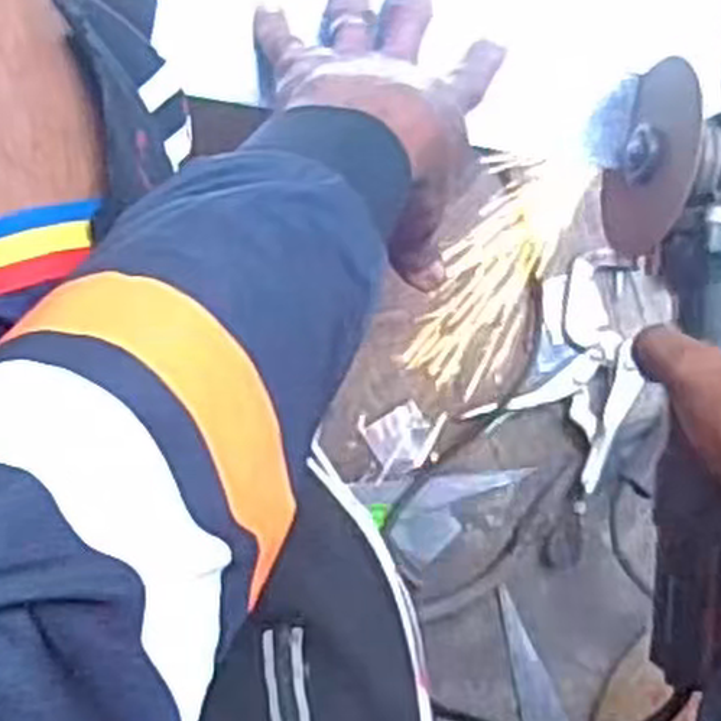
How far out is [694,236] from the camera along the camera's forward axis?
537 mm

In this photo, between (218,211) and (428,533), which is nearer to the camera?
(218,211)

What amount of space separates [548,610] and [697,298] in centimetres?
44.7

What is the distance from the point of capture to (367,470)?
86.6 cm

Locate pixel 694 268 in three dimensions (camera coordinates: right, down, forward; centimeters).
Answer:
(15.4, -4.6, 53.8)

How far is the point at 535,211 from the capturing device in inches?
27.54

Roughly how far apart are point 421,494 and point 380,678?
530 mm

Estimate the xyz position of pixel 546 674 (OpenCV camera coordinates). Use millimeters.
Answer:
(141, 244, 930)

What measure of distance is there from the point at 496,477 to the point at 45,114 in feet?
2.10

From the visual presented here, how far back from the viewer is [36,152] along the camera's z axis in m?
0.32

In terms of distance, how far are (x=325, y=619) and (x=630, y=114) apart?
1.125ft

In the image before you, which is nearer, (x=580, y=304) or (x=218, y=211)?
(x=218, y=211)

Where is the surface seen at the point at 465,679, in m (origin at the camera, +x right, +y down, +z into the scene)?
(0.078, 0.249, 0.919)

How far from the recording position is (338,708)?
345 millimetres

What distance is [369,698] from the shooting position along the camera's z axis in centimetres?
35.5

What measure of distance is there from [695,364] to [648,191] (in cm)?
9.5

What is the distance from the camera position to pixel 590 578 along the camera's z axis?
3.019 feet

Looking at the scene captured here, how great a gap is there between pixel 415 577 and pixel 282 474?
635 mm

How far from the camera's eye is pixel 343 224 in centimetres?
33.2

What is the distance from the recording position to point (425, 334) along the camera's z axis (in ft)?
2.84
